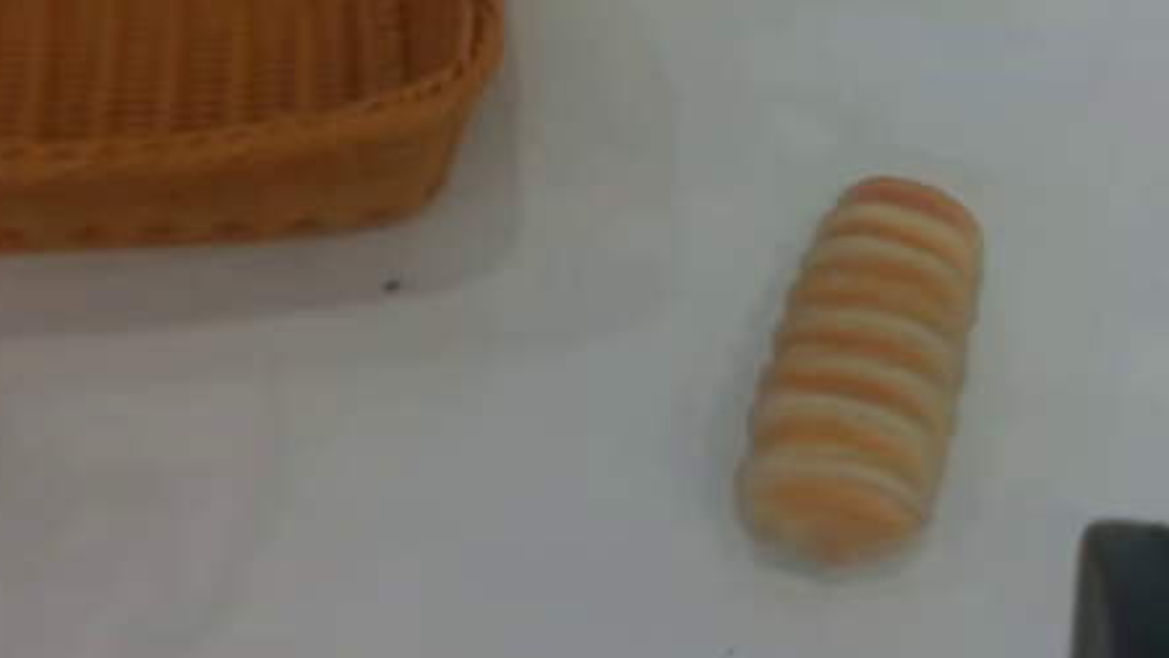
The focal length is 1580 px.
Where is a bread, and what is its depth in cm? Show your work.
Location: (854, 408)
Edge pixels: (773, 352), (956, 393)
Apparent span = √((956 - 773)² + (393 - 352)²) = 188 px
Actual span ≈ 6.1 cm
Distance = focal length · actual span / apparent span = 1580 · 6.1 / 188 = 51.3 cm
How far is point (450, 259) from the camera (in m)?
0.567
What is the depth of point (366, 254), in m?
0.566
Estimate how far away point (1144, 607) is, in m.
0.108
